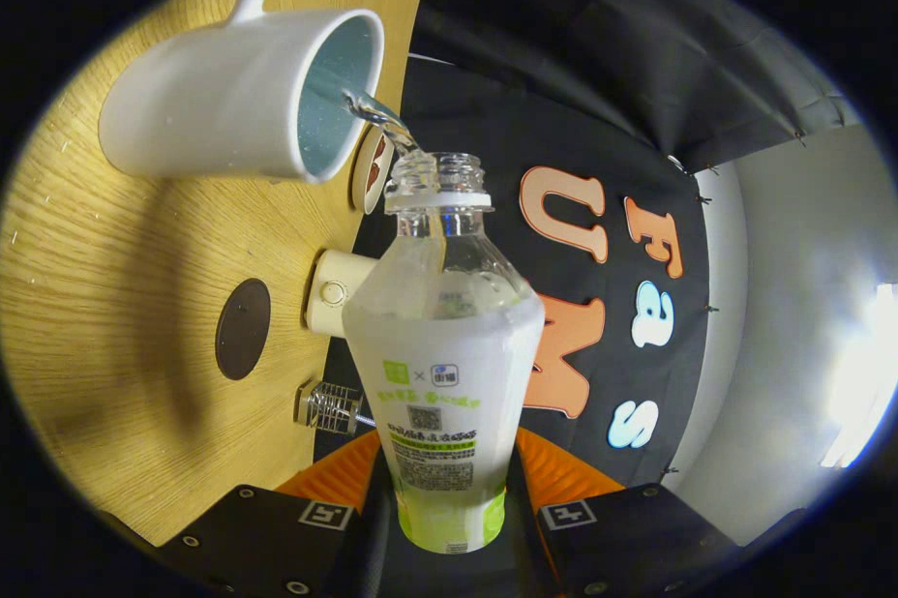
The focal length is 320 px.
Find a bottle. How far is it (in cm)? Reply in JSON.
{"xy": [445, 317], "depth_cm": 7.3}
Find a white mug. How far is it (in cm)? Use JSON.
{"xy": [255, 111], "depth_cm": 4.4}
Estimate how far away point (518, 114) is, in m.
0.835
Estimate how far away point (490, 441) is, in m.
0.089
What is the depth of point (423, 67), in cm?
77.9
